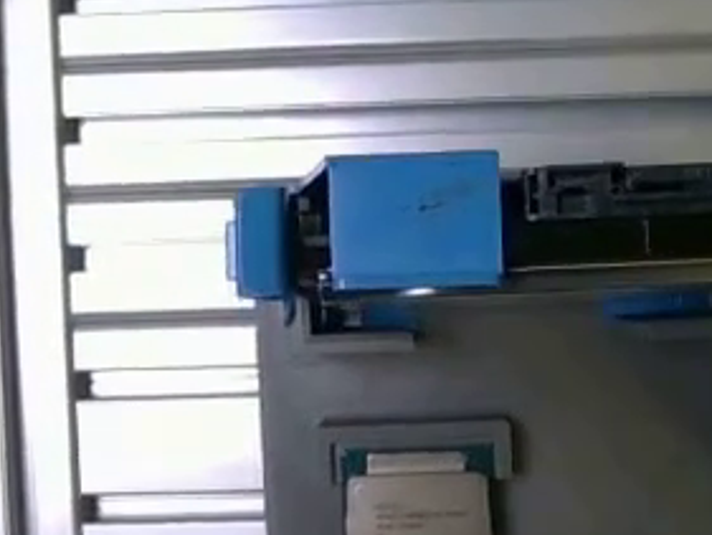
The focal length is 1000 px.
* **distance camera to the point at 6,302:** 0.31 metres
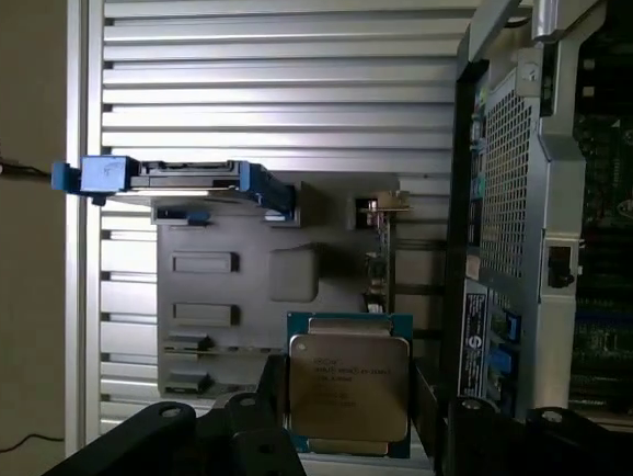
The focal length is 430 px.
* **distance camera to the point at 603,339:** 0.34 metres
